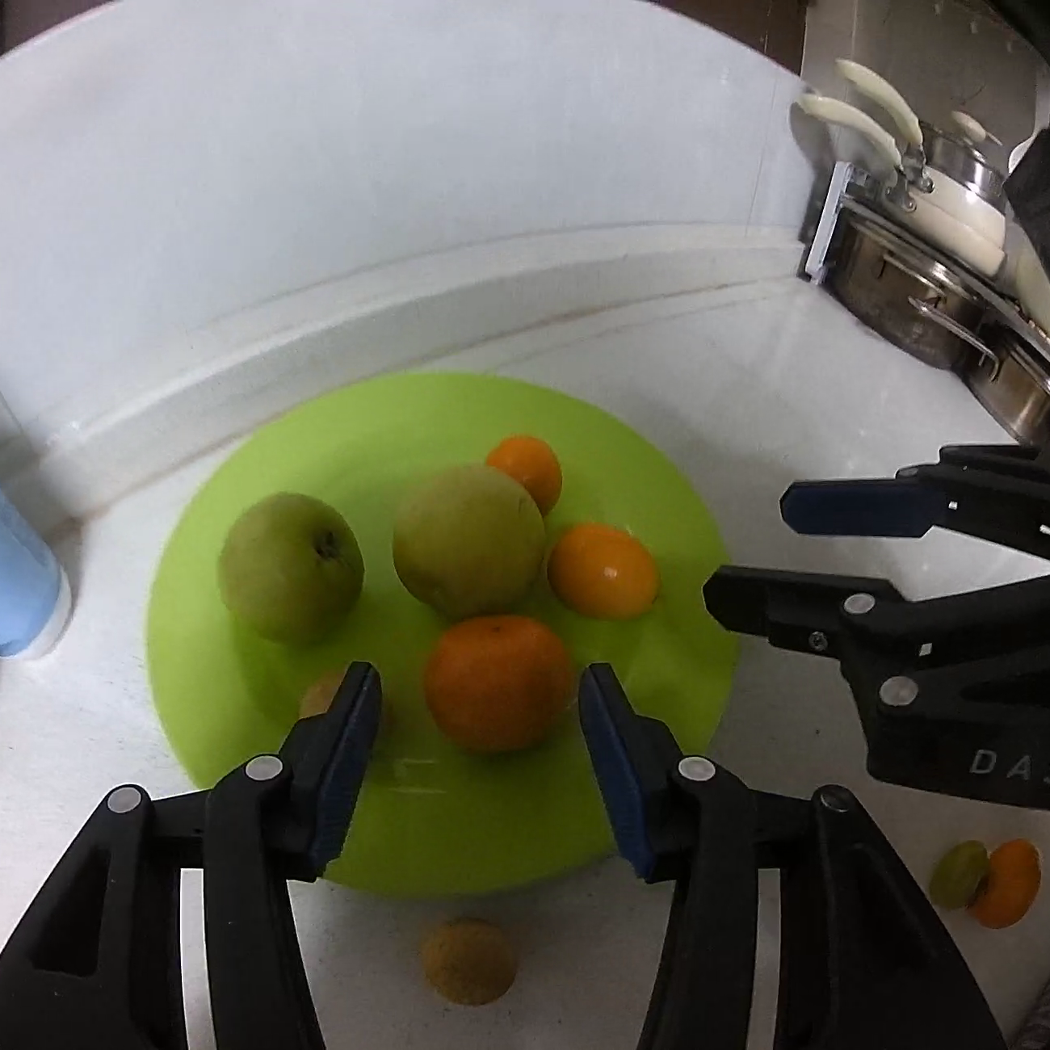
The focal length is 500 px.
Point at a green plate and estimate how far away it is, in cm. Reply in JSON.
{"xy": [405, 833], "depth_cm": 12.3}
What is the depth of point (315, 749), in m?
0.08
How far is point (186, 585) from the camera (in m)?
0.17
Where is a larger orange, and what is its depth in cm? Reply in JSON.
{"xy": [498, 683], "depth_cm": 12.3}
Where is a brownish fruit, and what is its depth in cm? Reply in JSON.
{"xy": [468, 962], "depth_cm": 9.5}
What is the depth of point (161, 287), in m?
0.17
